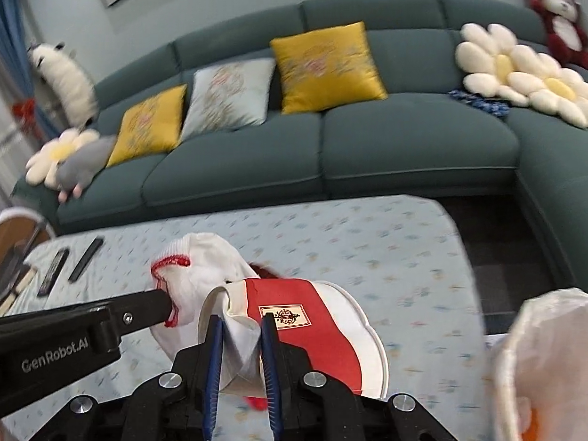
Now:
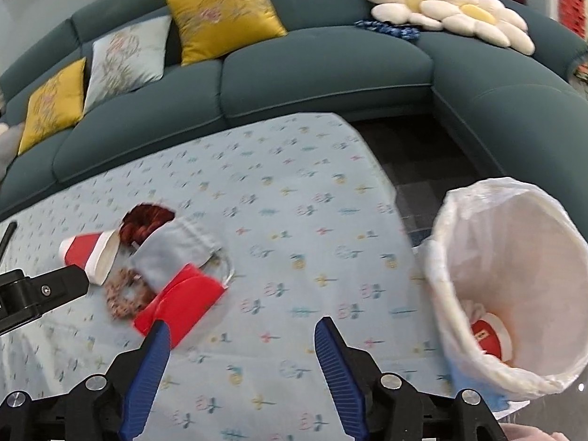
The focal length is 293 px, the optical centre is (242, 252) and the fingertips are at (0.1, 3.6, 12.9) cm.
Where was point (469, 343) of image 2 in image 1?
[515, 440]
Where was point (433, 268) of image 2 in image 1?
[502, 373]
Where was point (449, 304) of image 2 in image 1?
[507, 406]
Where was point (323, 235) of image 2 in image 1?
[416, 328]
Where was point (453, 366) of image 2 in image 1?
out of view
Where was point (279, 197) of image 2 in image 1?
[383, 284]
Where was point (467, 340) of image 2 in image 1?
[514, 437]
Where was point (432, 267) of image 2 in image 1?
[501, 372]
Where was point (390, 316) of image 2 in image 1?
[458, 409]
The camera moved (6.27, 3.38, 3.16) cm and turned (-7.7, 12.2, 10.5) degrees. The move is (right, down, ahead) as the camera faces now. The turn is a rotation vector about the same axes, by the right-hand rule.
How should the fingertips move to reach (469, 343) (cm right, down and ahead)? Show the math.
Match in image 1: (515, 440)
Lens distortion: too large to triangulate
Estimated depth: about 17.6 cm
Right of the camera: about 18.4 cm
Down from the camera: about 7.4 cm
Offset = (right, down, depth) - fingertips = (18.4, 7.4, 17.6) - (0.1, 3.6, 12.9) = (18.3, 3.8, 4.7) cm
Would the fingertips close on that exact spot? no
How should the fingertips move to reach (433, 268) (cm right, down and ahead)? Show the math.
Match in image 1: (502, 373)
Lens distortion: too large to triangulate
Estimated depth: about 22.4 cm
Right of the camera: about 17.2 cm
Down from the camera: about 1.4 cm
Offset = (right, down, depth) - fingertips = (17.2, 1.4, 22.4) - (0.1, 3.6, 12.9) = (17.1, -2.2, 9.5) cm
Would the fingertips close on that exact spot? no
